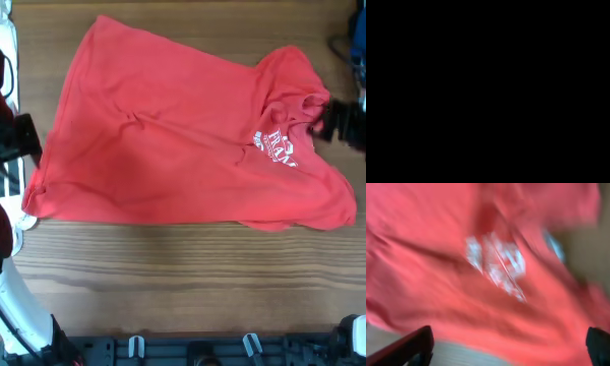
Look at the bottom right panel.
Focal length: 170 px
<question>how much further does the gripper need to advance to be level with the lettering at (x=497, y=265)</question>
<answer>about 159 millimeters</answer>
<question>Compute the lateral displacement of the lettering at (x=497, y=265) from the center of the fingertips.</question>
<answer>25 millimeters left</answer>
